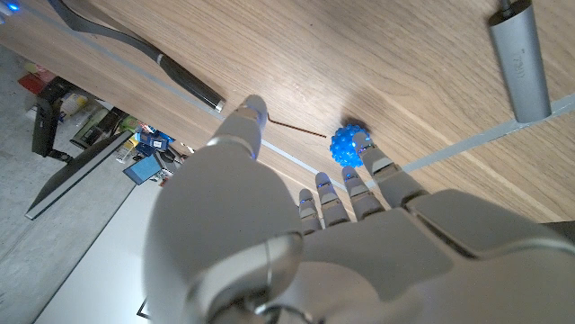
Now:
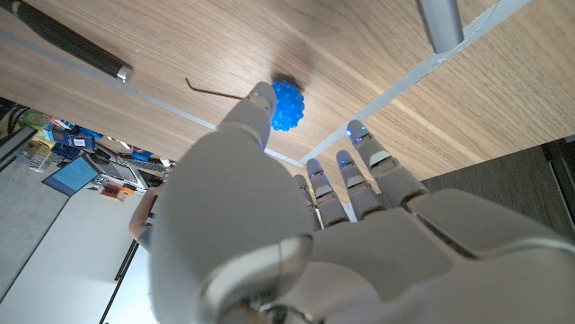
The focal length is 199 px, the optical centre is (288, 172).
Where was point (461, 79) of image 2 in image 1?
[543, 143]
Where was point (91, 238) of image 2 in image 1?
[146, 224]
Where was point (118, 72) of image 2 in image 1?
[217, 104]
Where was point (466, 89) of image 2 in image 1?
[549, 152]
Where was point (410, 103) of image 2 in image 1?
[481, 156]
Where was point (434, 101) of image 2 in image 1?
[509, 158]
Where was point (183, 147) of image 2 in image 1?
hidden
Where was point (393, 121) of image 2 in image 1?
[459, 170]
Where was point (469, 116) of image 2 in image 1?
[550, 176]
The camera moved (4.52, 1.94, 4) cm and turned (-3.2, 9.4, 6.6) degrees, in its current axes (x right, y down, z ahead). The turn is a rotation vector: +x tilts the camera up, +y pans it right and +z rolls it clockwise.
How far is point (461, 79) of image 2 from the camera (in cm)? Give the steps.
Same point in image 1: (543, 143)
Lens distortion: small, but non-square pixels can throw off triangulation
Estimated depth ~ 20.7 cm
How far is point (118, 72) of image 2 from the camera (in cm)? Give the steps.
Same point in image 1: (217, 104)
Lens distortion: small, but non-square pixels can throw off triangulation
Estimated depth ~ 28.9 cm
